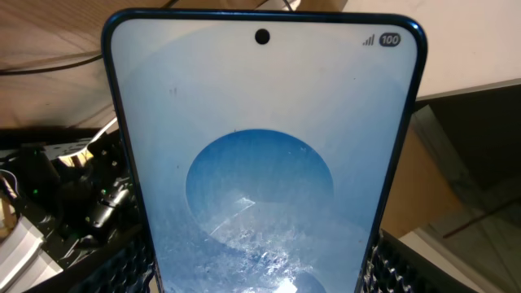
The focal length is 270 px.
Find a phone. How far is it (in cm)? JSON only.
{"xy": [264, 97], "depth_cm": 6.8}
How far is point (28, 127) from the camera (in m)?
0.430
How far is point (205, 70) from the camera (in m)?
0.065
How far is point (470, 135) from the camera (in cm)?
83.0
